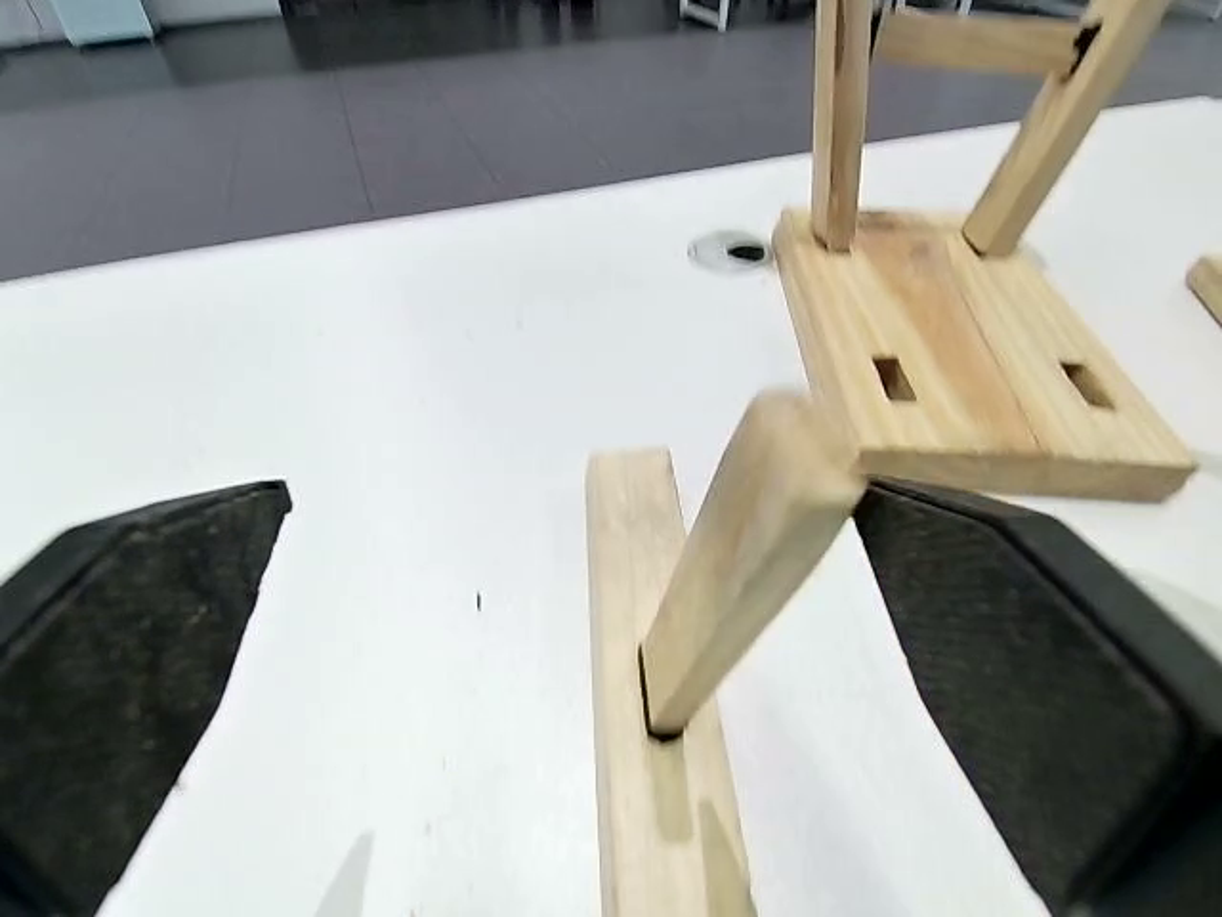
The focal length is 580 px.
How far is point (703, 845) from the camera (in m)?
0.168
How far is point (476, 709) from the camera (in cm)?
20.5
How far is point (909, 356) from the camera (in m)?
0.316
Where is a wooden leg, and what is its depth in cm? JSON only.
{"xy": [1066, 106], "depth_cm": 32.6}
